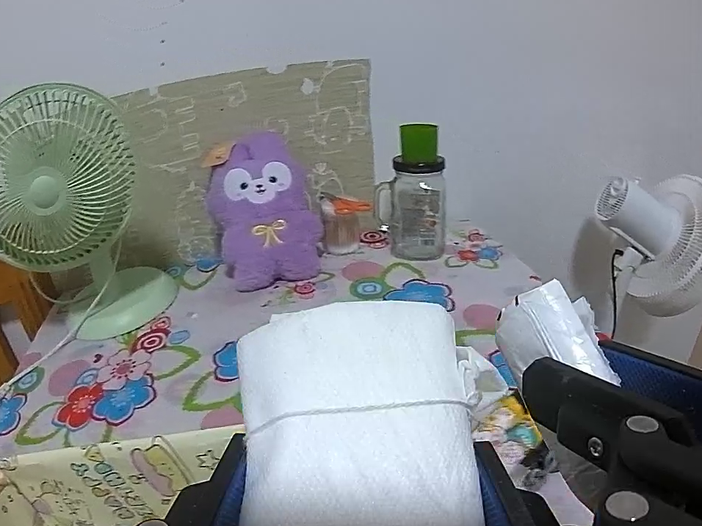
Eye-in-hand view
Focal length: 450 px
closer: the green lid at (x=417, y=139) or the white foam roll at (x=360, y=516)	white foam roll
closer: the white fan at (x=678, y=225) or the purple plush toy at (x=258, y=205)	purple plush toy
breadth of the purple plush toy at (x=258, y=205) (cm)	12.4
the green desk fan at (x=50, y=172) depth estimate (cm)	36.0
